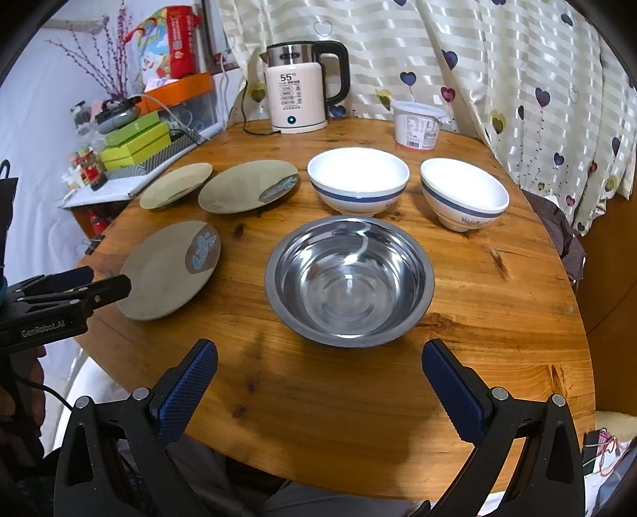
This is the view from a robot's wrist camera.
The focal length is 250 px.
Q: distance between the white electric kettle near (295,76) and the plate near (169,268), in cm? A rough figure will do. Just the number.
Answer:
48
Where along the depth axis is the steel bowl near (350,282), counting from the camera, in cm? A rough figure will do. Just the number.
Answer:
22
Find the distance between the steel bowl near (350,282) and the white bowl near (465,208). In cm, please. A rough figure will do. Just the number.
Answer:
14
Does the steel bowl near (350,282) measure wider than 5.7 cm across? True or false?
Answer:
True
